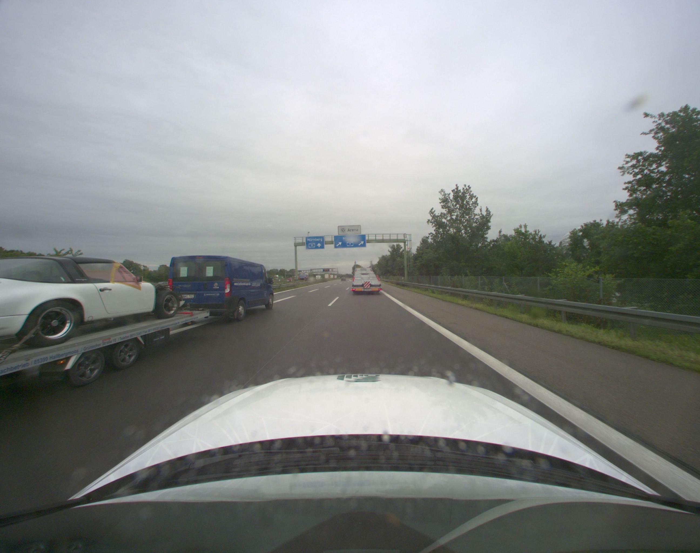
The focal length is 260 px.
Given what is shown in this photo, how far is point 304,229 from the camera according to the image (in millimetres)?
43931

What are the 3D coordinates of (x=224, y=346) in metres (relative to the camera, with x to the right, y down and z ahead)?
(-2.84, 1.53, 5.68)

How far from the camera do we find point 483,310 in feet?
36.2

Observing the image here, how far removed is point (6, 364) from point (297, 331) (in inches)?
195

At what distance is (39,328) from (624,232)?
18167mm

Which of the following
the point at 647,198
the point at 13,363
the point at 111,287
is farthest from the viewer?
the point at 647,198

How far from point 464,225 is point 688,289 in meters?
17.8

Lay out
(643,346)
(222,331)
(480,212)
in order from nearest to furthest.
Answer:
(643,346) < (222,331) < (480,212)

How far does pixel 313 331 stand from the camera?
729 cm

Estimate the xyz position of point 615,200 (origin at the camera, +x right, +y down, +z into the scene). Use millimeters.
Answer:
(14190, -4004, 14251)

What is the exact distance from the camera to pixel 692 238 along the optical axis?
28.8ft

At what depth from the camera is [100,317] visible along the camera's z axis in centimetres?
428

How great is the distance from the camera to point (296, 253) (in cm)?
4460

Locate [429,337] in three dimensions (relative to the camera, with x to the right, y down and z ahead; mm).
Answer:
(1856, 1517, 6489)

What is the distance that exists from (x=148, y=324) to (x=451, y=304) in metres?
12.1

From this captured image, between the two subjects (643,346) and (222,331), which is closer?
(643,346)

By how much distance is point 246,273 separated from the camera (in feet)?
32.5

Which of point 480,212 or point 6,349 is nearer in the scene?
point 6,349

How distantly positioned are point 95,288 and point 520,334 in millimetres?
8921

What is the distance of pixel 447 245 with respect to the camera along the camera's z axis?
2751 cm

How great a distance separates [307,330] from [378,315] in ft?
11.5

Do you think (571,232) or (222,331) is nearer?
(222,331)

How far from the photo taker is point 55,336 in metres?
4.04
